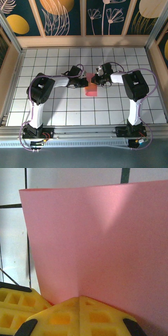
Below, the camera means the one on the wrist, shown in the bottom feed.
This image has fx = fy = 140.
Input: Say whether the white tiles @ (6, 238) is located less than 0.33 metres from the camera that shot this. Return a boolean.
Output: true
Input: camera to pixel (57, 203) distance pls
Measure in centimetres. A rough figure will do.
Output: Close to 9 centimetres.
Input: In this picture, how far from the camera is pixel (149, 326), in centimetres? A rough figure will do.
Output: 7 centimetres or so.
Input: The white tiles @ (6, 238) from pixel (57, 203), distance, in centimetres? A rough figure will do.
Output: I get 13 centimetres.
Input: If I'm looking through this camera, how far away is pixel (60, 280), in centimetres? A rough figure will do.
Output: About 11 centimetres from the camera.
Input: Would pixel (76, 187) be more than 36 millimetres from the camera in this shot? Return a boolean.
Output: true
